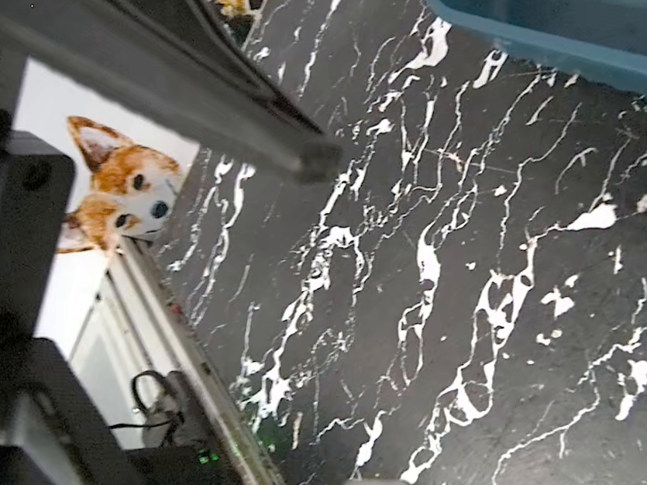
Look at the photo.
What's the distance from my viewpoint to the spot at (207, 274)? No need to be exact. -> 488 millimeters.
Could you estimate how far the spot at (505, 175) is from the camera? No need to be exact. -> 283 millimeters.
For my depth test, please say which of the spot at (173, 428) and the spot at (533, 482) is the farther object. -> The spot at (173, 428).
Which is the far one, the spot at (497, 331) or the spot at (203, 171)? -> The spot at (203, 171).
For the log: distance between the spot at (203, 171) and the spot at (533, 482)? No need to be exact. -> 404 millimeters.
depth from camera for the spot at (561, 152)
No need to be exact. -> 261 millimeters.
